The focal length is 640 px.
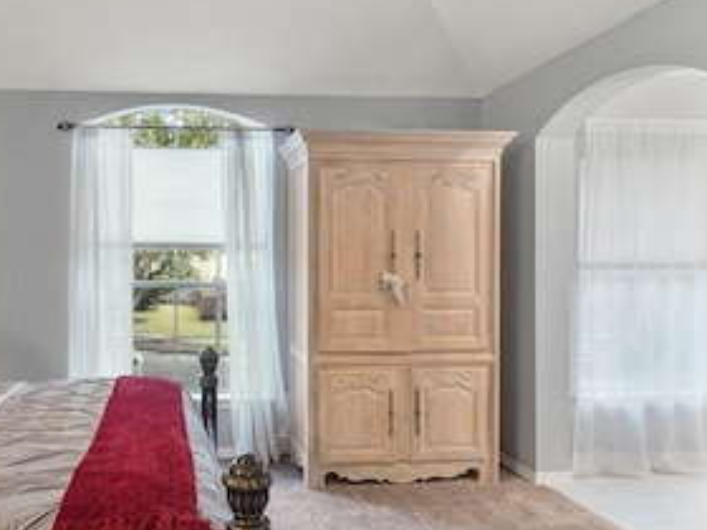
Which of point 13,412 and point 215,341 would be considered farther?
point 215,341

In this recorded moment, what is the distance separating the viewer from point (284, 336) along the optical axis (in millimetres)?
4268

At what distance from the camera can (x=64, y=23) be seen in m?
3.38

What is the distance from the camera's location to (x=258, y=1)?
3.53 metres

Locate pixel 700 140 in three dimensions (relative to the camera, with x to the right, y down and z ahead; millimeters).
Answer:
(2076, -800, 4605)

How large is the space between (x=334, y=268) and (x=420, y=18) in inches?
61.1

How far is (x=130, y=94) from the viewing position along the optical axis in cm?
387

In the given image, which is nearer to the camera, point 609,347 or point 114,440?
point 114,440

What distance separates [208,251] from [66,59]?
4.97 ft

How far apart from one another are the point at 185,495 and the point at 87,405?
1.09 m

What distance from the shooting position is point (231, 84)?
3.99 metres

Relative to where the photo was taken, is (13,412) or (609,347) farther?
(609,347)

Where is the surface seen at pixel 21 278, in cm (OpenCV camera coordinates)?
(-213, 9, 372)

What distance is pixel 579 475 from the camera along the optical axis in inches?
170

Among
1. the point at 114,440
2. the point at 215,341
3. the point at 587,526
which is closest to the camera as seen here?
the point at 114,440

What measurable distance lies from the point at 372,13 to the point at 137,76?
1461mm

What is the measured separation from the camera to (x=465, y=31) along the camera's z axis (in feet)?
12.9

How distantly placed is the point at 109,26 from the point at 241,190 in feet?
4.21

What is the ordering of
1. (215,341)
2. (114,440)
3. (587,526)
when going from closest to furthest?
1. (114,440)
2. (587,526)
3. (215,341)

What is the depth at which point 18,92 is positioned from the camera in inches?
144

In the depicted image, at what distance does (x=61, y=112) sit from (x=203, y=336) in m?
1.75

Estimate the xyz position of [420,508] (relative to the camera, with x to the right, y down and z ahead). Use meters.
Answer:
(0.29, 1.27, 3.56)

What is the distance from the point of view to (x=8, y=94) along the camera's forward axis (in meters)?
3.64
